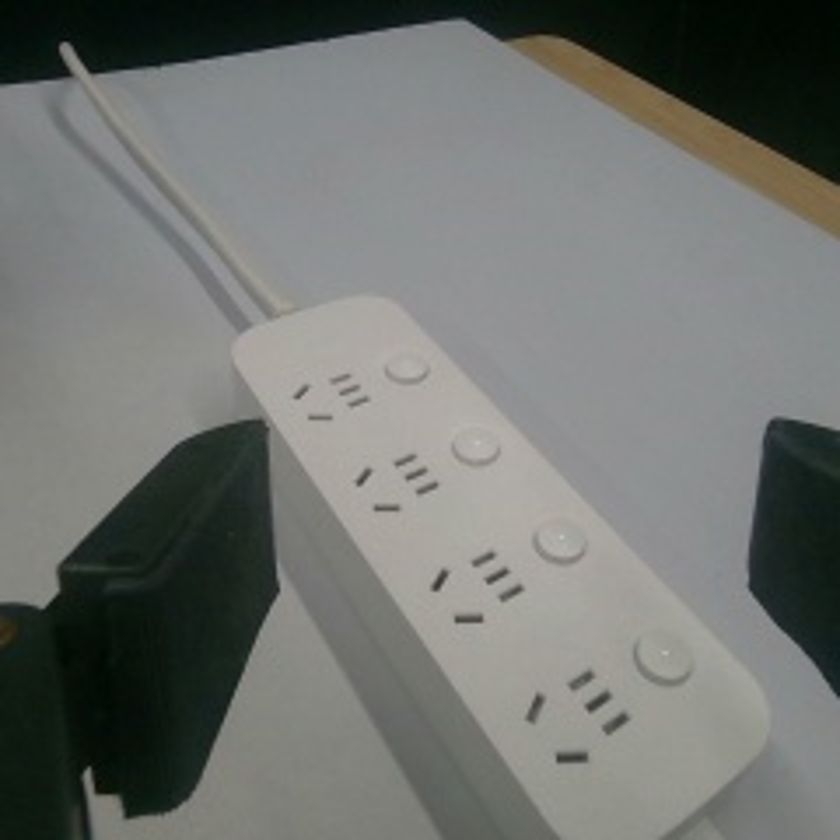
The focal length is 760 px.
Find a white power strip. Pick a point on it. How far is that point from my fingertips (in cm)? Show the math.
Where the fingertips would meet: at (493, 464), depth: about 11.2 cm
White power strip: at (589, 708), depth: about 18.3 cm
Ahead = object depth - fingertip depth = 18.3 - 11.2 = 7.1 cm
Right of the fingertips: about 2.9 cm
Down from the fingertips: about 6.3 cm
Straight-line distance = sqrt(ahead^2 + right^2 + down^2) = sqrt(7.1^2 + 2.9^2 + 6.3^2) = 9.9 cm
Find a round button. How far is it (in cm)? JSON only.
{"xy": [663, 652], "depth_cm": 19.3}
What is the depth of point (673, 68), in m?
1.67
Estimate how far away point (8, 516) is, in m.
0.24
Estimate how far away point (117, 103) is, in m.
0.46
